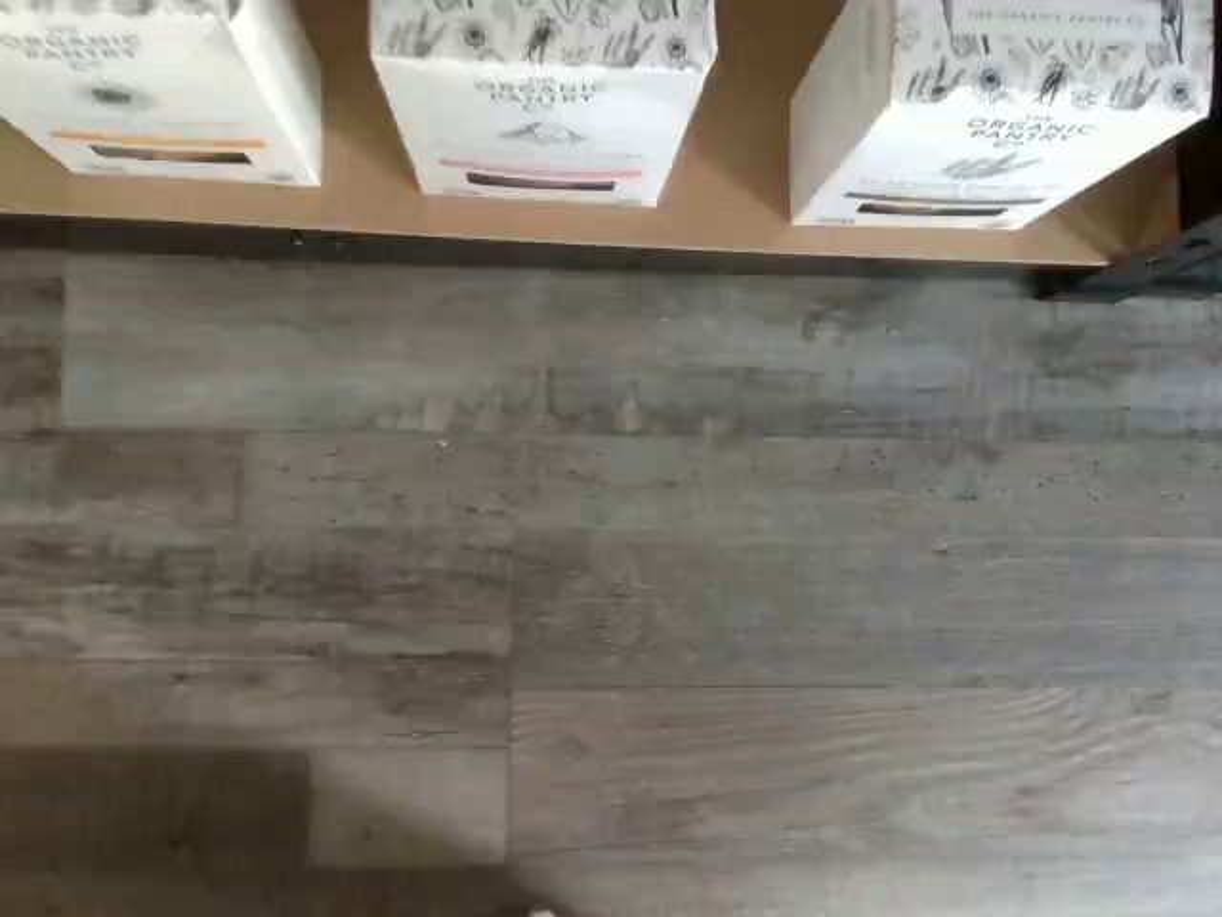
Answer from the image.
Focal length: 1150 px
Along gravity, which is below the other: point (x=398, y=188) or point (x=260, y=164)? Point (x=398, y=188).
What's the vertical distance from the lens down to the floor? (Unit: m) 0.650 metres.
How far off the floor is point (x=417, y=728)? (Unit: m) 0.000 metres.
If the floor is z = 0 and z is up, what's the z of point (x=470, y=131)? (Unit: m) 0.179 metres.
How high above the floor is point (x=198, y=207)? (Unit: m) 0.070 metres.
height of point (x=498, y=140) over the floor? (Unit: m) 0.171 metres.
